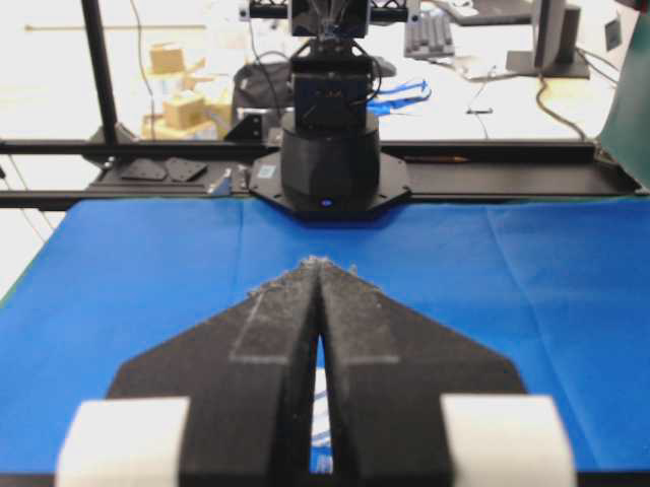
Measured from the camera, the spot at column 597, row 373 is 56 centimeters away.
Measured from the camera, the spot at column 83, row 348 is 58 centimeters away.
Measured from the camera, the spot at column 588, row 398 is 53 centimeters away.
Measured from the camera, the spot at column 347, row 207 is 78 centimeters away.
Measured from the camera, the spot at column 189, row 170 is 91 centimeters away.
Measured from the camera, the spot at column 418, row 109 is 130 centimeters away.
